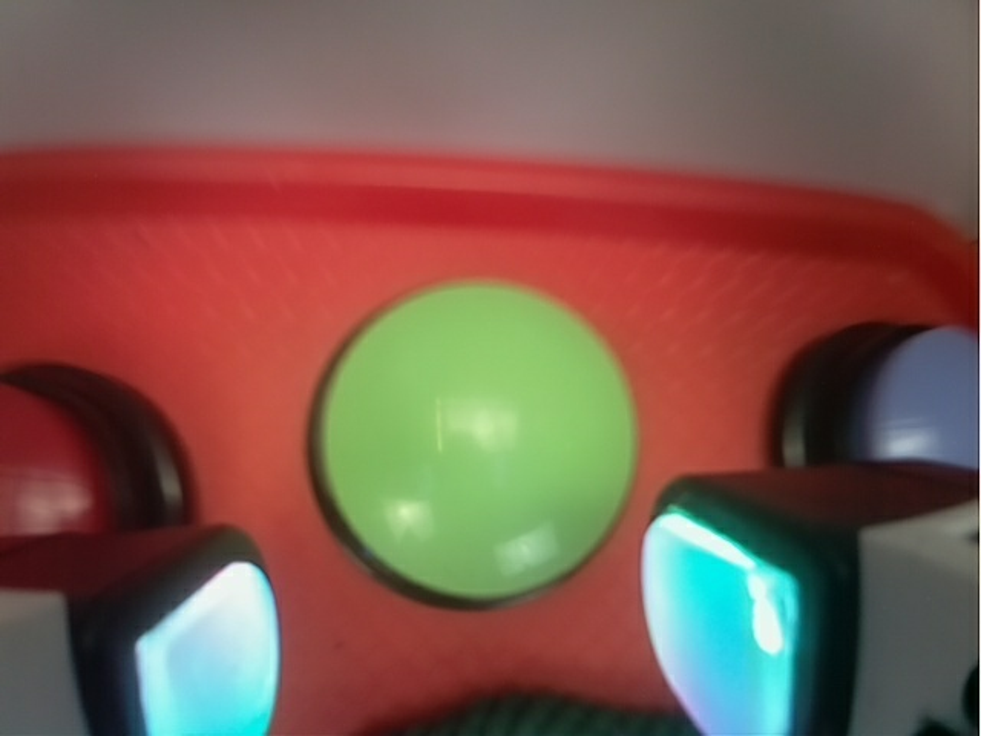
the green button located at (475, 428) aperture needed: 73 millimeters
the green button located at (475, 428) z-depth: 112 millimeters
